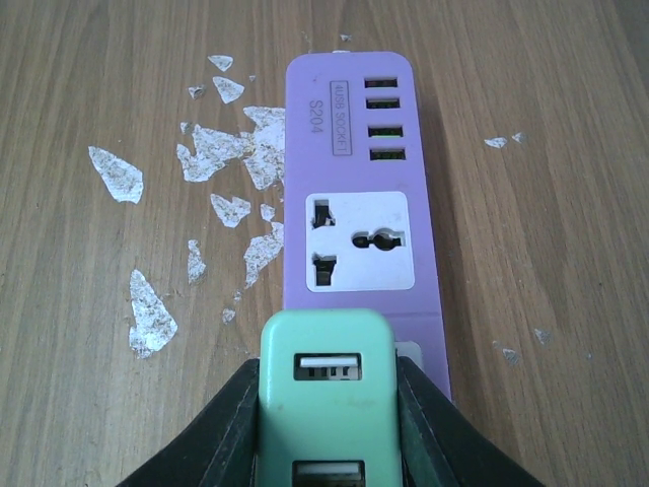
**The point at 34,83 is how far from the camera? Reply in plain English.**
About 18.8 centimeters from the camera.

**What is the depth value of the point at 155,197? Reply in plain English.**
I'd say 16.7 centimeters.

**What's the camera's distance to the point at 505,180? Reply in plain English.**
Depth: 16.9 centimeters.

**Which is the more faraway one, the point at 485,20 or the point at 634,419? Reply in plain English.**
The point at 485,20 is more distant.

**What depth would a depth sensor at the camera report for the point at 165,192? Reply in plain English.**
Close to 16.8 centimeters.

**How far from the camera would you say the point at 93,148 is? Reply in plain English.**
Around 17.6 centimeters.

